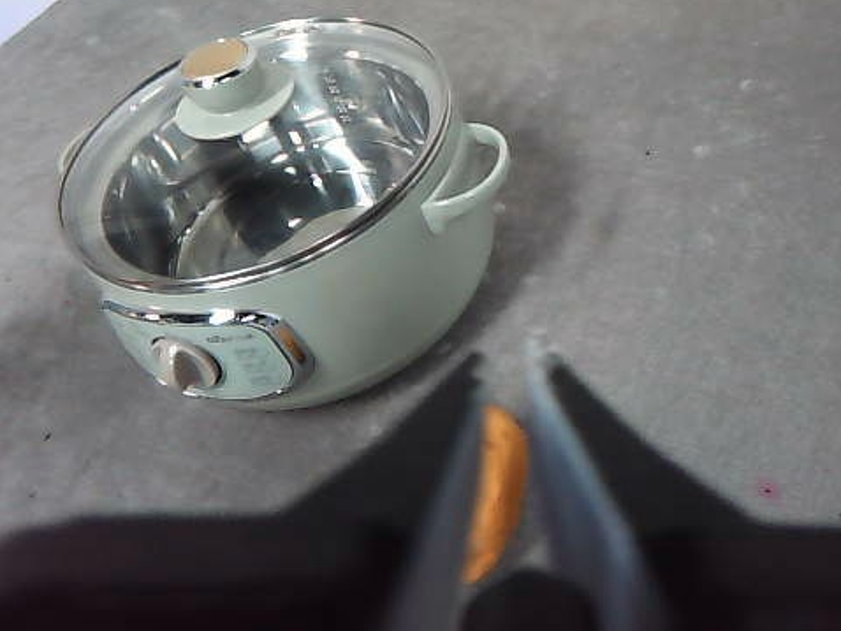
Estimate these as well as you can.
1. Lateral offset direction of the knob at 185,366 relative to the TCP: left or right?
Left
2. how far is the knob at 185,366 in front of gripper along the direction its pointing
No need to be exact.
26 centimeters
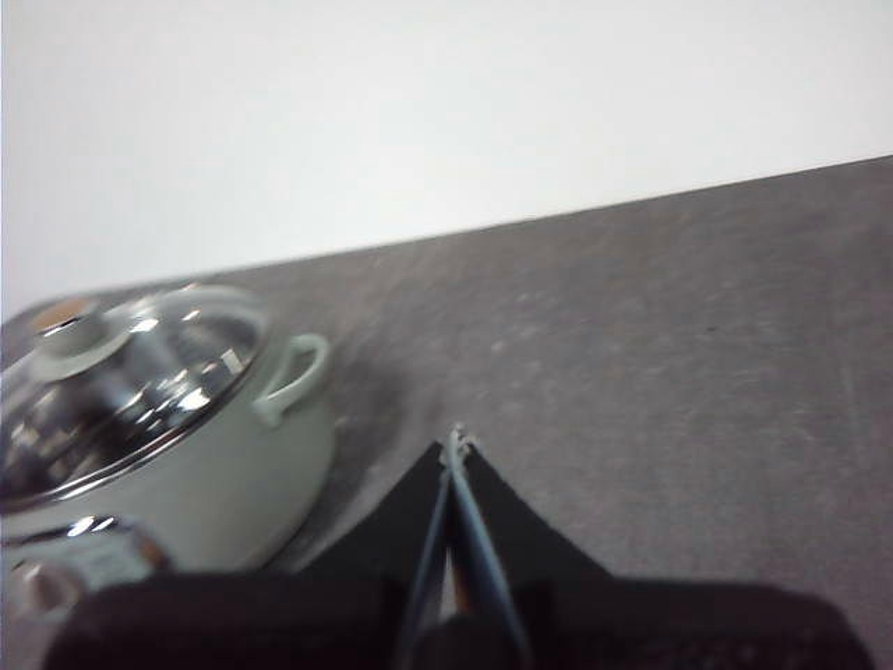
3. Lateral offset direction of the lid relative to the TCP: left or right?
Left
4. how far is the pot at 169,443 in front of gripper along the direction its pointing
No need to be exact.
20 centimeters
